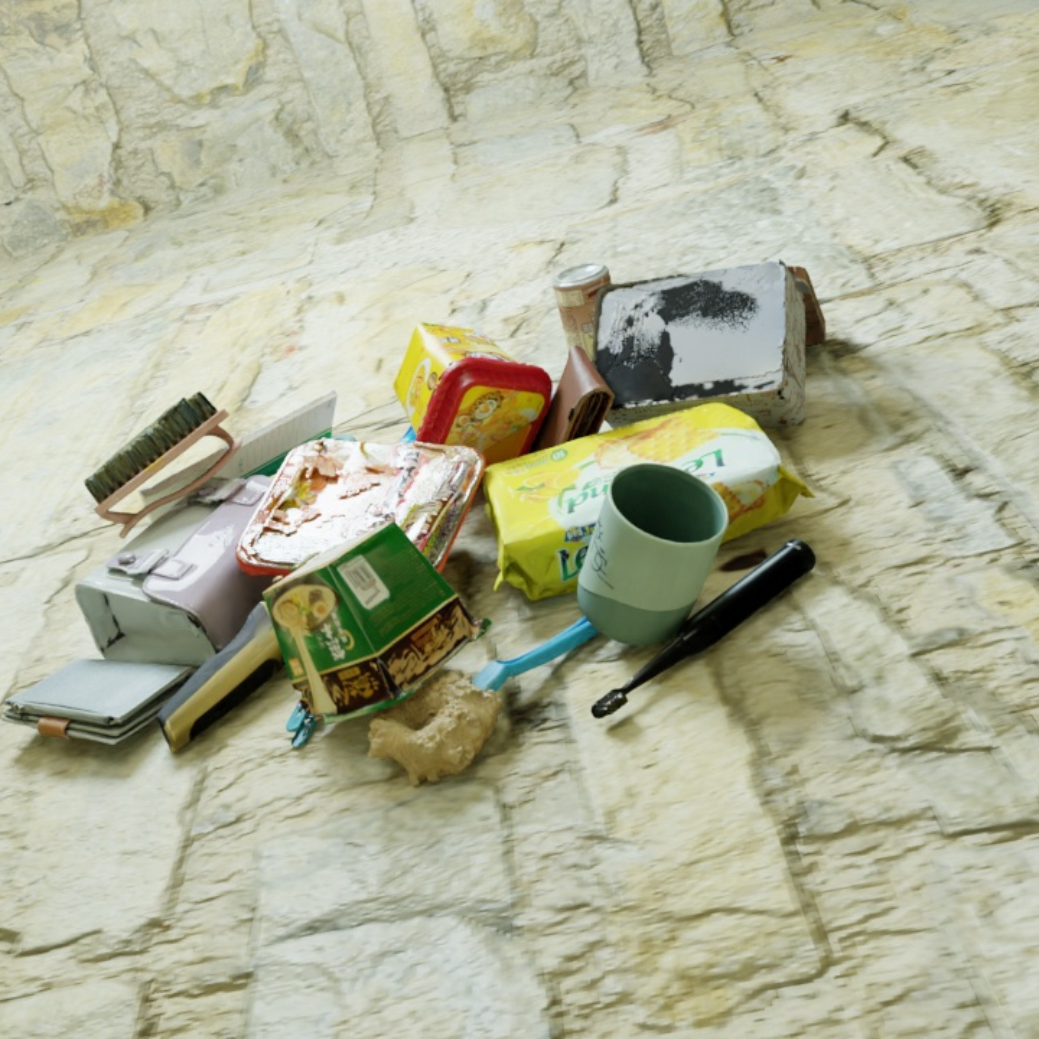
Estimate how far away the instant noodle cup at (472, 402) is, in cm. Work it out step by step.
Edge pixels: (398, 371), (541, 425)
Real size across the line of sight ≈ 13.9 cm
Apparent size = √((541 − 398)² + (425 − 371)²) = 153 px
Focal length ≈ 1320 px
Distance from the camera = focal length × real size / apparent size = 1320 × 13.9 / 153 = 119.9 cm
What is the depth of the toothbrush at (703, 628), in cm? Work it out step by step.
Edge pixels: (594, 715), (810, 548)
Real size across the line of sight ≈ 18.7 cm
Apparent size = √((810 − 594)² + (715 − 548)²) = 273 px
Distance from the camera = focal length × real size / apparent size = 1320 × 18.7 / 273 = 90.4 cm
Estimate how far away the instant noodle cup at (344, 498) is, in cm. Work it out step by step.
Edge pixels: (256, 506), (470, 506)
Real size across the line of sight ≈ 17.9 cm
Apparent size = 470 − 256 = 214 px
Distance from the camera = focal length × real size / apparent size = 1320 × 17.9 / 214 = 110.4 cm
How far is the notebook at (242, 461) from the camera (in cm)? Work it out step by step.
Edge pixels: (144, 502), (334, 407)
Real size across the line of sight ≈ 21.0 cm
Apparent size = √((334 − 144)² + (502 − 407)²) = 212 px
Distance from the camera = focal length × real size / apparent size = 1320 × 21.0 / 212 = 130.8 cm
